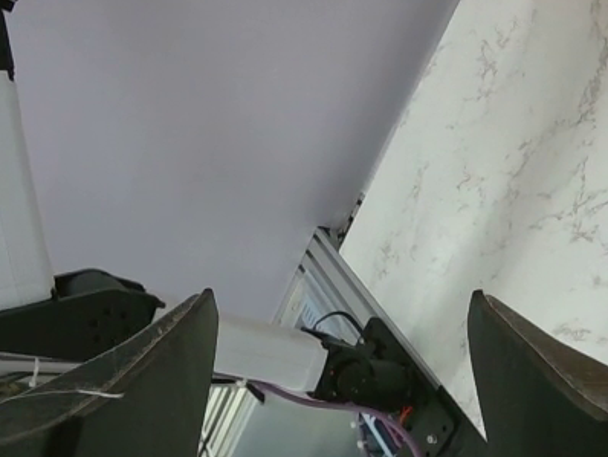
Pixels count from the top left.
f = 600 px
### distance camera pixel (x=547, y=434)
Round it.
around 4 inches

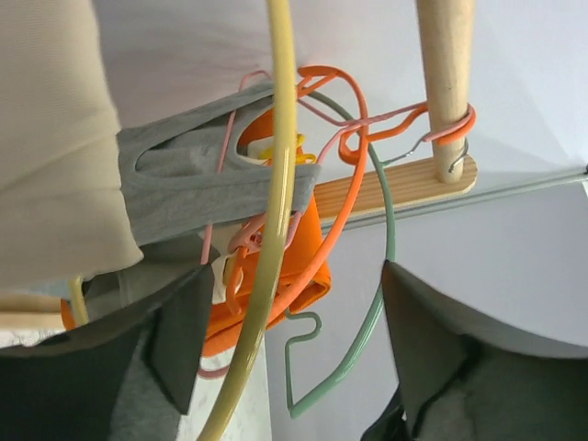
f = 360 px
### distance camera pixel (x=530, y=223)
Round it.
around 37 inches

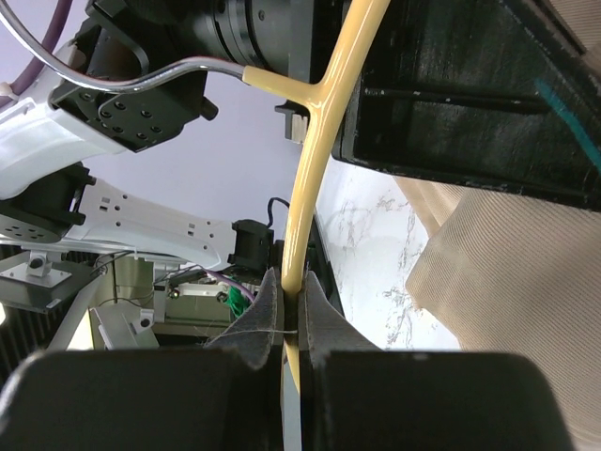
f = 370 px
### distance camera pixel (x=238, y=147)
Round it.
around 31 inches

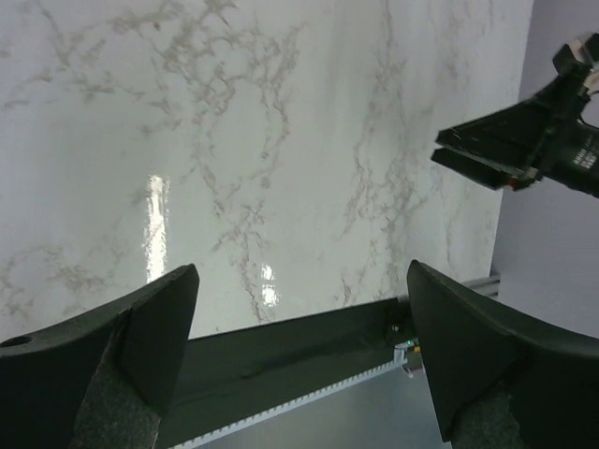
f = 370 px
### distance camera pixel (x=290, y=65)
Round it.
around 16 inches

